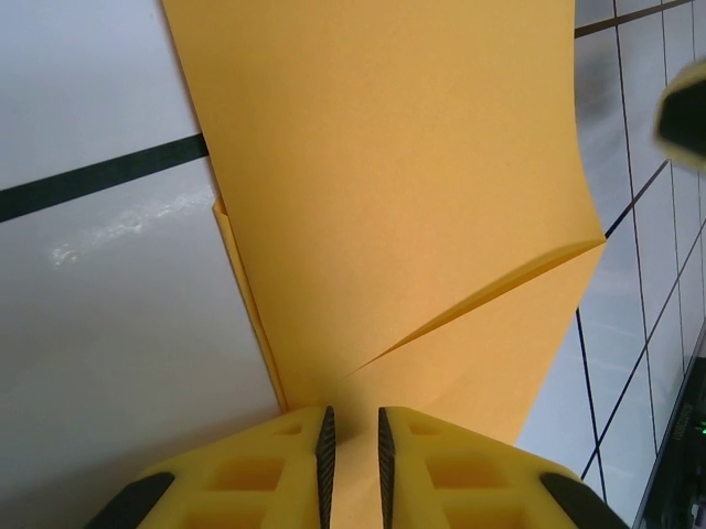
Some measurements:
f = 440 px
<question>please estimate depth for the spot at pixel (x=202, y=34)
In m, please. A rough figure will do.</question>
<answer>The camera is 0.07 meters from the spot at pixel (x=202, y=34).</answer>
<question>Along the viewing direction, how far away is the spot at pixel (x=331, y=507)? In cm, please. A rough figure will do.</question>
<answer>I'd estimate 10 centimeters.</answer>
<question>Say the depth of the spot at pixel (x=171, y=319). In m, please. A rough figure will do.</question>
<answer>Around 0.08 meters.</answer>
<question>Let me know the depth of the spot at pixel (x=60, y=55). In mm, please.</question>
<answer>Its depth is about 63 millimeters.</answer>
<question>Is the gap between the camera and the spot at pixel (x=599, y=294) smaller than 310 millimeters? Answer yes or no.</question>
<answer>yes</answer>
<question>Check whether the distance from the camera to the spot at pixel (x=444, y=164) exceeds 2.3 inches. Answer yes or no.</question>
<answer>yes</answer>
